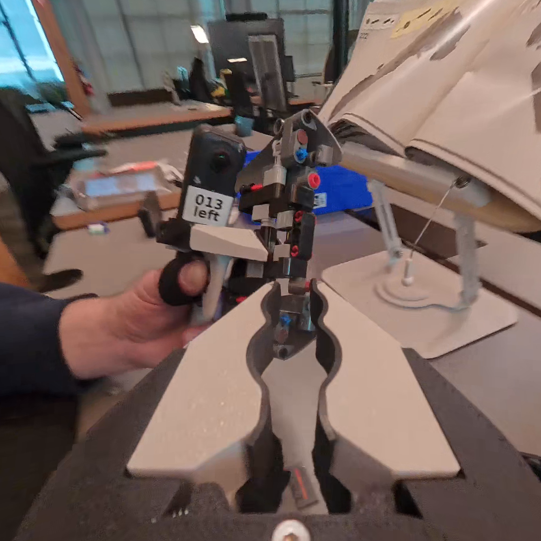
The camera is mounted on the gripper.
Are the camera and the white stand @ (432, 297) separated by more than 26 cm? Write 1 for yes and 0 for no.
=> 1
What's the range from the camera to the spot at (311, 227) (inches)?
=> About 6.2 in.
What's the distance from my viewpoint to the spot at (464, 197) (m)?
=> About 0.258 m.
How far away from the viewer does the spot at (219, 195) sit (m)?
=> About 0.306 m.
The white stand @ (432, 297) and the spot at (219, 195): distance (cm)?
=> About 29.1 cm.
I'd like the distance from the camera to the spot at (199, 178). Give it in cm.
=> About 29.5 cm.
